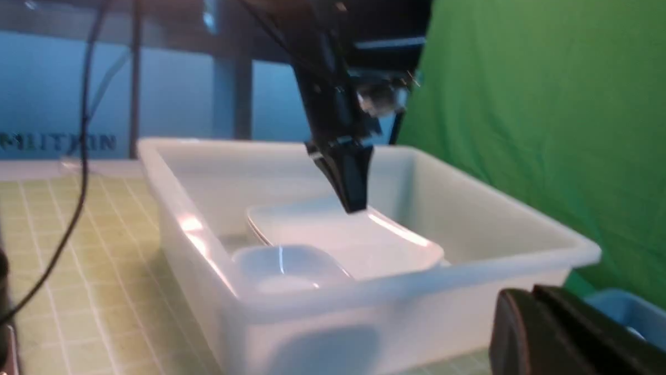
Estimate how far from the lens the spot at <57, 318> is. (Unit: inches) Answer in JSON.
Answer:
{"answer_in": 20.4}
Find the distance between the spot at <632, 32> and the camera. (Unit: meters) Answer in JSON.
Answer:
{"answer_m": 0.631}
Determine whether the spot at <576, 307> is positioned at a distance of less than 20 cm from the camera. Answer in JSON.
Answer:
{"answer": true}
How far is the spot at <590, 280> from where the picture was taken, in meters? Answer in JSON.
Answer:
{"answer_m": 0.696}
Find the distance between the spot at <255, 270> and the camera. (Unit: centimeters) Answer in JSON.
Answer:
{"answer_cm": 56.5}
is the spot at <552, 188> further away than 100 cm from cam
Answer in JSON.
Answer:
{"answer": false}
